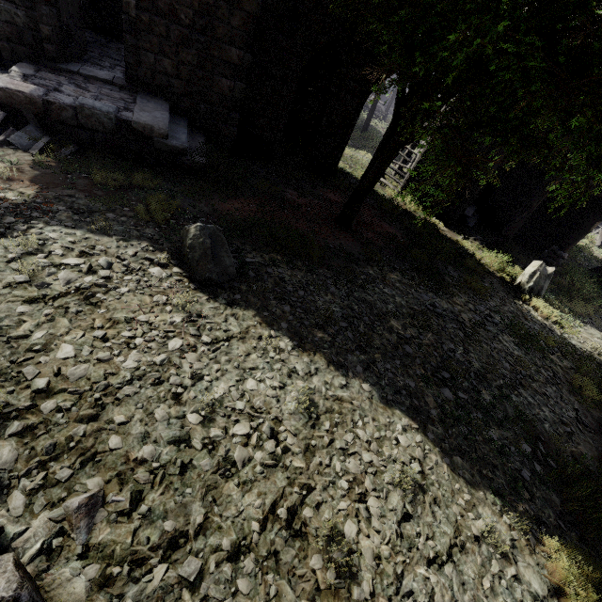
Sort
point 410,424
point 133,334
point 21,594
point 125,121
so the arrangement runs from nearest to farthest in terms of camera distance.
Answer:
point 21,594
point 133,334
point 410,424
point 125,121

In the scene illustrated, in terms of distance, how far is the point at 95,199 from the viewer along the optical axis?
6086mm

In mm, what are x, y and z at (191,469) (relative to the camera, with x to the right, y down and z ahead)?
(-1151, 1774, 3162)

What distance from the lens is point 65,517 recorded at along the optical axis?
2.54m

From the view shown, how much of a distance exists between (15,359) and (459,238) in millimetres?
14430

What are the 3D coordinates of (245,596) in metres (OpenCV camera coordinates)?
(-0.48, 2.56, 2.61)

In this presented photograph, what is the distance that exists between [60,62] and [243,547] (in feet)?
39.1

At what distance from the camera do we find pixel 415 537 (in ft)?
11.5

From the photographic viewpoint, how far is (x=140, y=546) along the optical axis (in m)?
2.59

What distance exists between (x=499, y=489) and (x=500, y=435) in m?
1.21

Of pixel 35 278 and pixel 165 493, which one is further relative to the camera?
pixel 35 278

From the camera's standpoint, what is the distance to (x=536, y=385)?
7195 millimetres

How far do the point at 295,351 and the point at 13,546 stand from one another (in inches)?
141

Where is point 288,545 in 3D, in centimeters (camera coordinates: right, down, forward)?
(-13, 243, 300)

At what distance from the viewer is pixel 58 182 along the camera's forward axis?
6156mm

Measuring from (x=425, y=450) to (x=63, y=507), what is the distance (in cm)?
438

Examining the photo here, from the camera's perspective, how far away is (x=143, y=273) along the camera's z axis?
16.4ft

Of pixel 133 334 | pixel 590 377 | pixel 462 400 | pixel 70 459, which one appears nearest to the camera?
pixel 70 459

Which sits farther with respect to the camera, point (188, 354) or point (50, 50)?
point (50, 50)

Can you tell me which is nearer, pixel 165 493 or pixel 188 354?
pixel 165 493

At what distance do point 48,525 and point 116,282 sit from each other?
316 cm

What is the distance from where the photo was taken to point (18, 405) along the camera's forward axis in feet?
9.89

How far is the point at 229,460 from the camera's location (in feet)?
11.0
